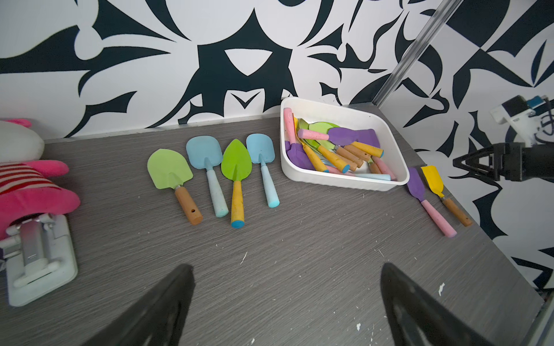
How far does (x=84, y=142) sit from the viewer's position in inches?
15.77

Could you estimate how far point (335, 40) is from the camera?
536mm

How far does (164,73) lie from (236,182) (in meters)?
0.263

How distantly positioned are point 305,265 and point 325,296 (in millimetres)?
61

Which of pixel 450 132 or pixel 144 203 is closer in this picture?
pixel 144 203

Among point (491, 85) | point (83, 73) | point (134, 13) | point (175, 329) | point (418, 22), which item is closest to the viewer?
point (175, 329)

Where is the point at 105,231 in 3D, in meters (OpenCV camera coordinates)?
(-0.304, 0.104, 0.331)

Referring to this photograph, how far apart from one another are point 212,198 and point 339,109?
0.434m

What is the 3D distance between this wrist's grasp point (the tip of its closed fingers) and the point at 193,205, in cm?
31.6

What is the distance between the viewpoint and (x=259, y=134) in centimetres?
52.3

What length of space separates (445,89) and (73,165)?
101.5 cm

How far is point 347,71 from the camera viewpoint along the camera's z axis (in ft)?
2.147

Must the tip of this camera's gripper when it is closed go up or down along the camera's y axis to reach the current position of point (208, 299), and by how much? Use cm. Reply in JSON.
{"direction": "down", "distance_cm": 15.5}

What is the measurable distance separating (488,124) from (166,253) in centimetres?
88.4

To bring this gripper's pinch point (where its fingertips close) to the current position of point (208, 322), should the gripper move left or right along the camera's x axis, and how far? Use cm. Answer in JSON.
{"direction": "left", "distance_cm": 11.6}

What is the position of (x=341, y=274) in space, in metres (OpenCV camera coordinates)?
(0.121, 0.209, 0.398)

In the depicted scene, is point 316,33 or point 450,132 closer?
point 316,33

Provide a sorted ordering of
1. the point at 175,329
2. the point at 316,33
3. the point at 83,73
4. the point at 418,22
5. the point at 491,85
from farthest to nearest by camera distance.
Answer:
the point at 418,22 → the point at 491,85 → the point at 316,33 → the point at 83,73 → the point at 175,329

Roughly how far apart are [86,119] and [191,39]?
0.908 ft

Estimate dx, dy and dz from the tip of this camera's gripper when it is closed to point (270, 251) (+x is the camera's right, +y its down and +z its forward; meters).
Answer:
(-0.023, 0.108, 0.290)

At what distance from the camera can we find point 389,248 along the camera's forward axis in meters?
0.460

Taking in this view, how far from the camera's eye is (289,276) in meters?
0.371

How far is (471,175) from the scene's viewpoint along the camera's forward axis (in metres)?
0.629

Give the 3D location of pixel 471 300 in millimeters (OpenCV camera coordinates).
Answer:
(430, 288, 441)

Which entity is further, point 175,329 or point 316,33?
point 316,33

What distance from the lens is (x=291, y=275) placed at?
0.372 m

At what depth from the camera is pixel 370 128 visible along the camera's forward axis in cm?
65.4
